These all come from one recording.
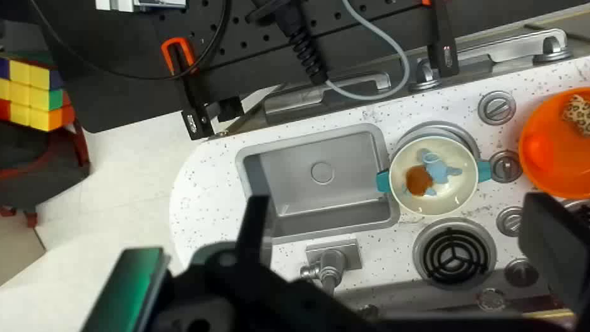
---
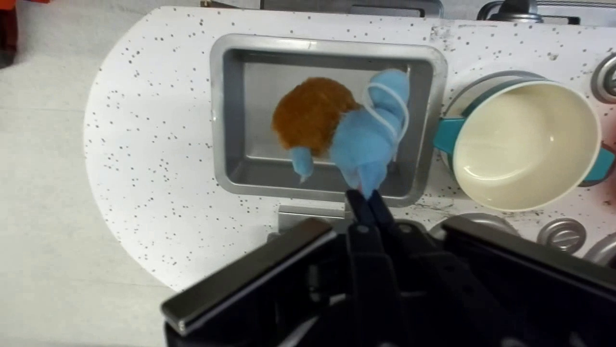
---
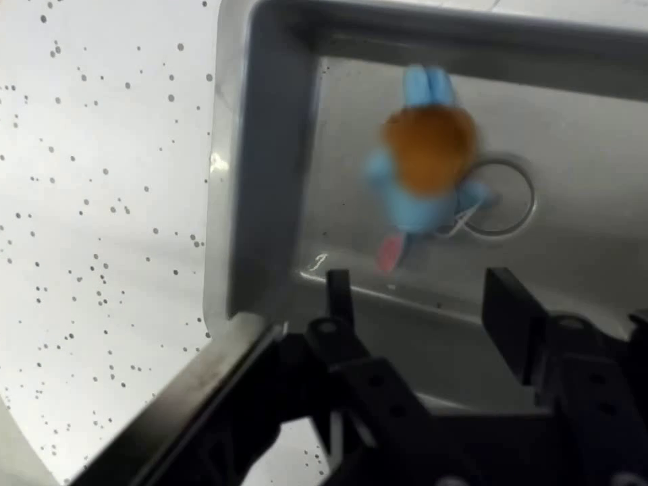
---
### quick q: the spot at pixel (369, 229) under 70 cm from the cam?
yes

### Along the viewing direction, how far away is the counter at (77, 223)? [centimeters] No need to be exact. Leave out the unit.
27

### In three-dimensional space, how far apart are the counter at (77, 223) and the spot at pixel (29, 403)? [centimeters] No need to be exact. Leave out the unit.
14

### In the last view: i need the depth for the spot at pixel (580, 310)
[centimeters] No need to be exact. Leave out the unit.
26

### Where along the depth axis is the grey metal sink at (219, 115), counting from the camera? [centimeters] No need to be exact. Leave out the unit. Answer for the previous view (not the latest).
41

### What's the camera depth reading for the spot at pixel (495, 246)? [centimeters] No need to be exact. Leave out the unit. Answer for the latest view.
26

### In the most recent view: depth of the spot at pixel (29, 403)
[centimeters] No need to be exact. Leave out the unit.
32

